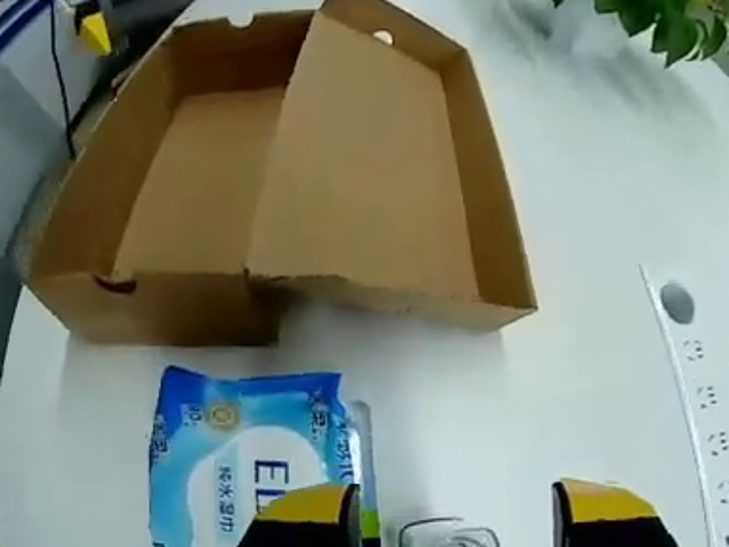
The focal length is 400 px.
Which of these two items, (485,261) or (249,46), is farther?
(249,46)

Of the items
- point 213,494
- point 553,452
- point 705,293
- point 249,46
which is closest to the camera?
point 213,494

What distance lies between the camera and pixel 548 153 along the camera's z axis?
0.355 m

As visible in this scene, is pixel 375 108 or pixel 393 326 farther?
pixel 375 108

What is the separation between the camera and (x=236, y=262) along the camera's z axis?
28.3 centimetres

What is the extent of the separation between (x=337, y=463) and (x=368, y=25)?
1.219 ft

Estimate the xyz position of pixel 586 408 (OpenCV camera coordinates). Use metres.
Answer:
(0.145, 0.090, 0.228)

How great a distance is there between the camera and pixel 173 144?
0.353 meters

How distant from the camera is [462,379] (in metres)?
0.242

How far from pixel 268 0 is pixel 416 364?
0.635 meters

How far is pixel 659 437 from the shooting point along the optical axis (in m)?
0.212

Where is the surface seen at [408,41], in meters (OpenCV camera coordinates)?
(0.032, -0.235, 0.358)

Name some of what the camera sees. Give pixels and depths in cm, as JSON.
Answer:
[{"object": "counter", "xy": [607, 201], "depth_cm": 32.6}, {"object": "wet wipes pack", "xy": [247, 479], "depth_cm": 17.6}]

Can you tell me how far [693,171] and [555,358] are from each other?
355mm

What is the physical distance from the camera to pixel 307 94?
0.257 m

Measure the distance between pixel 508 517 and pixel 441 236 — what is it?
0.185 m

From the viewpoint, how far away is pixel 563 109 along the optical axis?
0.401m

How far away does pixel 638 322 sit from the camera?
0.261 m
